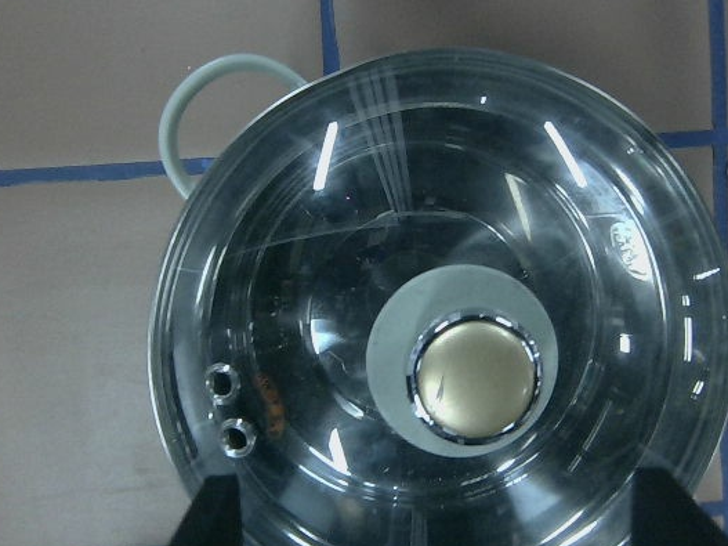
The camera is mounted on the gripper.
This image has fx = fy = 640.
Q: In this picture, how far from the camera is the spot at <169, 100> in centimeters?
A: 38.5cm
Q: In this picture, how far from the camera is the spot at <419, 78> in centimeters?
A: 26.8cm
Q: In this picture, how far from the camera is the spot at <14, 304> in centimeters?
A: 39.6cm
Q: In this picture, how far from the camera is the spot at <46, 158> in centimeters?
A: 38.8cm
Q: In this picture, how far from the camera is the spot at <205, 46> in centimeters?
A: 38.3cm
